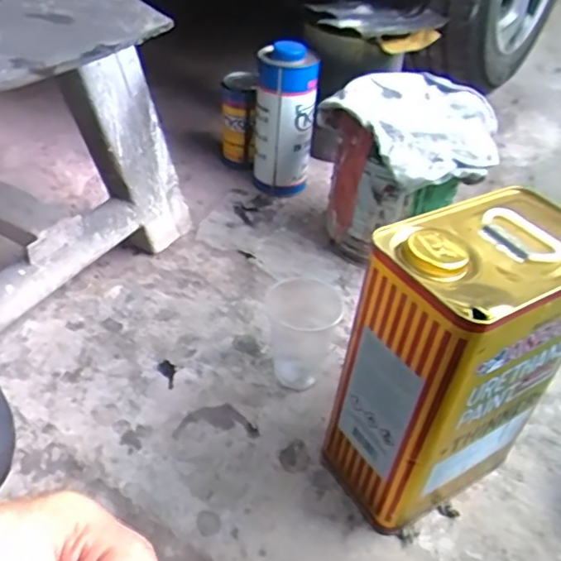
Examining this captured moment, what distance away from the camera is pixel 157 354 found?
0.640 m

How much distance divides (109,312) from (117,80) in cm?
25.7

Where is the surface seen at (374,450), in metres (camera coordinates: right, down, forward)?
(0.074, 0.134, 0.464)

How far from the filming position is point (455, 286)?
38.0 cm

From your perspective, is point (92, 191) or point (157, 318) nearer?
point (157, 318)

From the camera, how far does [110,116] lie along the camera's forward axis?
60.4cm

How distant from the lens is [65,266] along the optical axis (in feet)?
2.089

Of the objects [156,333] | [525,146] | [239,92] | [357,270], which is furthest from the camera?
[525,146]

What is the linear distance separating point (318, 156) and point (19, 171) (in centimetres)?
48.3

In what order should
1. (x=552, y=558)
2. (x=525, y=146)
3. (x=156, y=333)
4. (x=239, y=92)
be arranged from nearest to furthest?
(x=552, y=558) → (x=156, y=333) → (x=239, y=92) → (x=525, y=146)

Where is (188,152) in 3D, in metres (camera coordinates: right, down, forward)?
(-0.157, -0.218, 1.003)

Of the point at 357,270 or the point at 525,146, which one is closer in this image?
the point at 357,270

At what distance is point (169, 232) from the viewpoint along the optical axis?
777 mm

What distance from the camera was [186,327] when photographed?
67.5 centimetres

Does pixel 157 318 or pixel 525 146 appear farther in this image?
pixel 525 146

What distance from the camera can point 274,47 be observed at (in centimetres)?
80.9

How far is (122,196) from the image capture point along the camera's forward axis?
2.315ft

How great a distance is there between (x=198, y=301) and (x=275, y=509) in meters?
0.282

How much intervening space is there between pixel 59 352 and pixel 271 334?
232mm

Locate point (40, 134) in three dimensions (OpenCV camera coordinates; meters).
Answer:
(-0.410, -0.250, 1.009)

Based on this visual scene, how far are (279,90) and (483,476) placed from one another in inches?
21.50

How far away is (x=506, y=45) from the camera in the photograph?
122.5 cm

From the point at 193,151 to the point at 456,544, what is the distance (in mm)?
738
